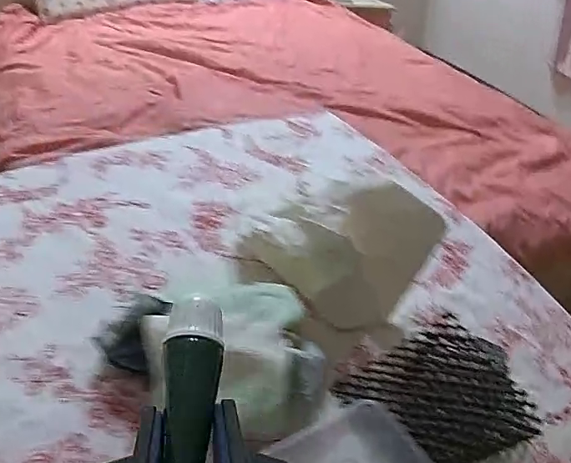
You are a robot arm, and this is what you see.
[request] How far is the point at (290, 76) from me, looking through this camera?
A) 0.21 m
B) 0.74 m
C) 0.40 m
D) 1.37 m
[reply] D) 1.37 m
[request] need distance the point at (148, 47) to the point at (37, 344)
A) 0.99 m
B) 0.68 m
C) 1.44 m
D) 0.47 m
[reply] C) 1.44 m
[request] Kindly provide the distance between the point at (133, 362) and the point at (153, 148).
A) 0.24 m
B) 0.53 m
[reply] A) 0.24 m
